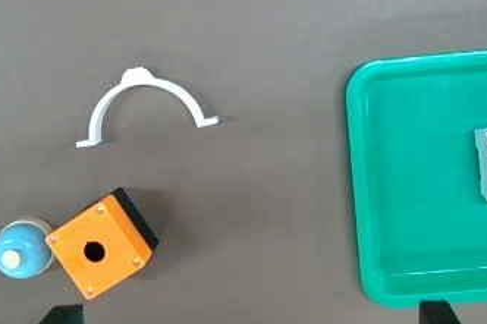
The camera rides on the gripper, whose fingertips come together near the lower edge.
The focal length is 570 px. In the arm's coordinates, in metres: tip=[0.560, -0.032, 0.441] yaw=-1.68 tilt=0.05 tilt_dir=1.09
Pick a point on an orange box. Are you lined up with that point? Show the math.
Orange box: pixel (104, 244)
Spot straight below the gripper: (294, 121)
Gap right in the picture ~ -0.188 m
Gap up in the picture ~ -0.112 m
Picture right, in the arm's axes = (cos(yaw), sin(yaw)) = (cos(-1.68), sin(-1.68)) = (-0.109, -0.994)
Picture up, in the arm's axes = (-sin(yaw), cos(yaw)) = (0.994, -0.109)
Move = gap right * picture right + gap up * picture up = -0.188 * (-0.109, -0.994) + (-0.112) * (0.994, -0.109) = (-0.091, 0.199) m
Target = tip + move = (0.560, -0.032) + (-0.091, 0.199) = (0.469, 0.167) m
Distance to move = sqrt((-0.091)**2 + 0.199**2) = 0.219 m
Lined up (within 0.02 m)? 0.219 >= 0.02, so no
